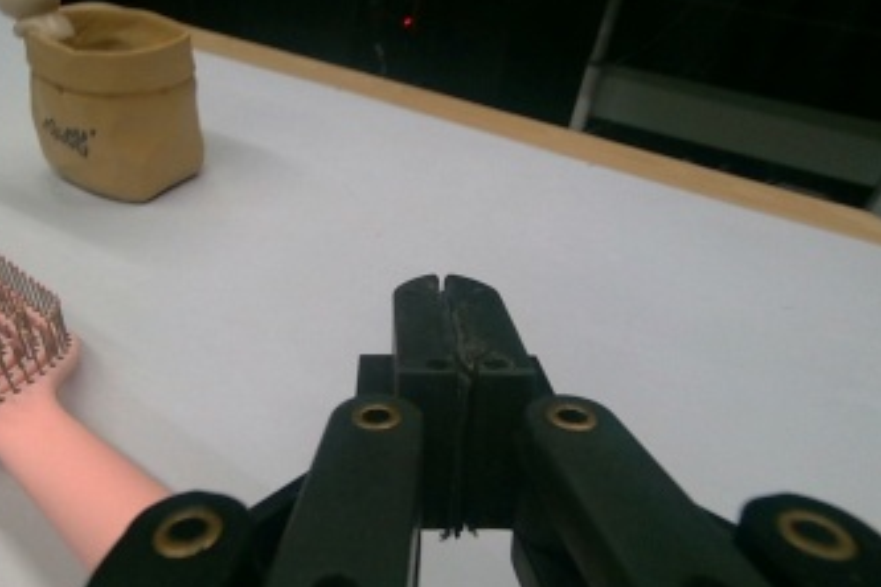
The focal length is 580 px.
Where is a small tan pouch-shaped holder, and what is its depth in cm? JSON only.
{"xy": [115, 115], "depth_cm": 26.7}
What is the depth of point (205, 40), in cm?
56.3
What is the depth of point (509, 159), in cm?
37.9
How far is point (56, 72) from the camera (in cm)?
25.8
